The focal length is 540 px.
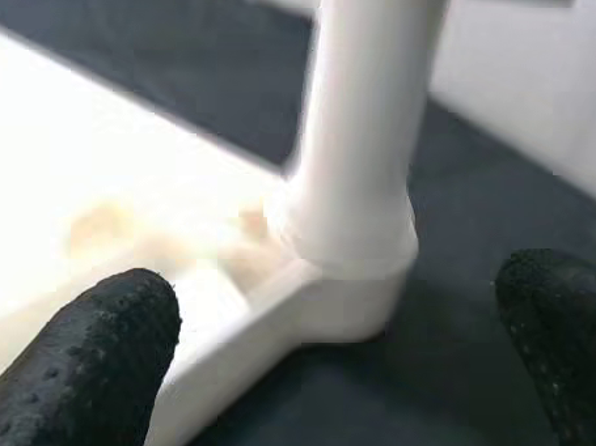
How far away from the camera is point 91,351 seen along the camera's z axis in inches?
2.71

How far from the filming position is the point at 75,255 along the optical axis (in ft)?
0.689

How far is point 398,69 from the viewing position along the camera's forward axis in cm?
18.4

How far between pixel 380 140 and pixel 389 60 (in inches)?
1.16

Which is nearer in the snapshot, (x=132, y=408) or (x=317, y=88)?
(x=132, y=408)

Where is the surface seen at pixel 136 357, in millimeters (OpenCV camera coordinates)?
(-24, 20, 78)

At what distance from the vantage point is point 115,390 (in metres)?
0.071

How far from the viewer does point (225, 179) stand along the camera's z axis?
0.249m

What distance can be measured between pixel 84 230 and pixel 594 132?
1.189ft

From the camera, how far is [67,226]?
0.228 m

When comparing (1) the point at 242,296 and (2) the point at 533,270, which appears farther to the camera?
(1) the point at 242,296

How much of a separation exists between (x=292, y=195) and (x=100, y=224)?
0.274 ft

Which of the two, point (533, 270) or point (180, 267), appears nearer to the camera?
point (533, 270)

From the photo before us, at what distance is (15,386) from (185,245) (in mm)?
160

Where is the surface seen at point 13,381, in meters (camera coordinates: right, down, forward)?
(-0.034, 0.019, 0.063)

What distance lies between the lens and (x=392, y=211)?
0.712 ft

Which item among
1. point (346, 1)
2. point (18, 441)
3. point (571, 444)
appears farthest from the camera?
point (346, 1)

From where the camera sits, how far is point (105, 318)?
0.247 ft

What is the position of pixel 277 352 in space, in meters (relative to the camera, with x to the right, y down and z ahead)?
(-0.009, 0.054, 0.219)

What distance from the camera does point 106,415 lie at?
0.068 m

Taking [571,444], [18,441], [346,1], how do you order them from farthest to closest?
[346,1] > [571,444] > [18,441]

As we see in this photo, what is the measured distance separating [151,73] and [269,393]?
30.8 centimetres

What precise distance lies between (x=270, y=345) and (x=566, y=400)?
0.144 meters
